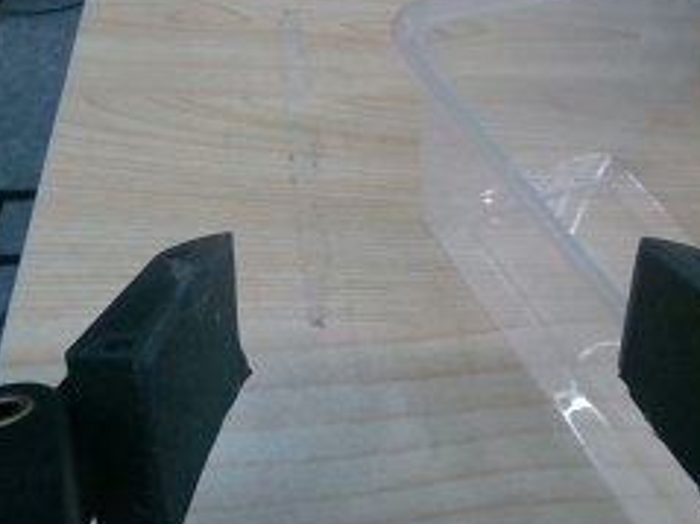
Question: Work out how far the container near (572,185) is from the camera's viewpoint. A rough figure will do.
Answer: 222 mm

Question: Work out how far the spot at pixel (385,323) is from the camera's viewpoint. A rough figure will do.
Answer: 182 mm

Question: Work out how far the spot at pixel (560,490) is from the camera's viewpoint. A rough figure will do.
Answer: 157 mm

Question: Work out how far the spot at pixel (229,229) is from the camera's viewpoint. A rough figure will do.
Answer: 196 mm

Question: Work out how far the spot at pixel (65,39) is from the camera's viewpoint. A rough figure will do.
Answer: 1226 mm

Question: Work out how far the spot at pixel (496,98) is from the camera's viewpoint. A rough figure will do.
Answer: 195 mm

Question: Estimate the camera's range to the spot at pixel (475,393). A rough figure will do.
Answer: 171 mm

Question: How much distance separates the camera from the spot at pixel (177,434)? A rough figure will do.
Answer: 79 mm

